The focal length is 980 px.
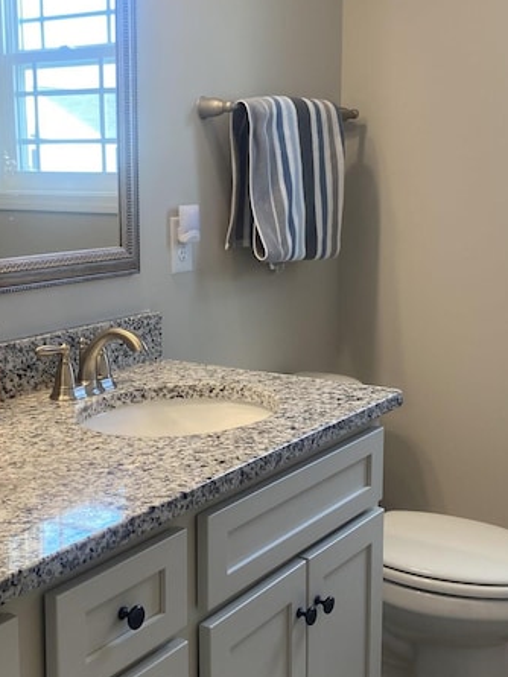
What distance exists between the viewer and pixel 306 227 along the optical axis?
2.37m

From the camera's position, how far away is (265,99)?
7.28 ft

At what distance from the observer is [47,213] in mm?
1802

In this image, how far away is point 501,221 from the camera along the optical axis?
255cm

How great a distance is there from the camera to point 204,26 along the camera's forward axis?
6.97 feet

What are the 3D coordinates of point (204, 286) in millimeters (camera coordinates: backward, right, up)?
(-2231, -113, 117)

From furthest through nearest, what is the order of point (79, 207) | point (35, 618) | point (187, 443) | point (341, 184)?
point (341, 184), point (79, 207), point (187, 443), point (35, 618)

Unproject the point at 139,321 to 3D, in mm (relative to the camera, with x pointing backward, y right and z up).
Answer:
(-1991, -234, 34)

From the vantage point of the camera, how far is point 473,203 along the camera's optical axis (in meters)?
2.58

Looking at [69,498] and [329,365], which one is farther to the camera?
[329,365]

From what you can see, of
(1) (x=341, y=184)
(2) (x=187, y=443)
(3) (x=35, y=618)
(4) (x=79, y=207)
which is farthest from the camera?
(1) (x=341, y=184)

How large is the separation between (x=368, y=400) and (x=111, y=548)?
71 cm

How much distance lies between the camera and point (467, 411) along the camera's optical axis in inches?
105

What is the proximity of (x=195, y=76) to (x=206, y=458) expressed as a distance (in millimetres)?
1043

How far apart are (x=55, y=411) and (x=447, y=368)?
4.47 ft

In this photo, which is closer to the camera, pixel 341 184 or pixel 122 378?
pixel 122 378

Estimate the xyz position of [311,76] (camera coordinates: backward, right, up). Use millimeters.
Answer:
(-2562, 145, 675)

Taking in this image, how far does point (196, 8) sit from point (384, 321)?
1.06 meters

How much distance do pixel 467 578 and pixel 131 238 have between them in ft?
3.24

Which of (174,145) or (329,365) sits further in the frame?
(329,365)

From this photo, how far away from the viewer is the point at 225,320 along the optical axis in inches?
91.1

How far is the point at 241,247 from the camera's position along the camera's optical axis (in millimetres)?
2335

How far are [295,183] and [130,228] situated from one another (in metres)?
0.50
